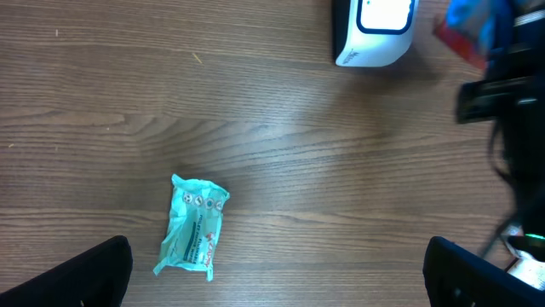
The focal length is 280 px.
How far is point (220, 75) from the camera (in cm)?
37.6
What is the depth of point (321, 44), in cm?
39.7
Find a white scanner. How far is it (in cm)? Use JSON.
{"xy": [373, 22], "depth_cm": 33.7}
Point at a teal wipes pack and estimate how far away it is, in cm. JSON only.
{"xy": [199, 196], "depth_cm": 35.1}
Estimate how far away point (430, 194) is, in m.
0.424
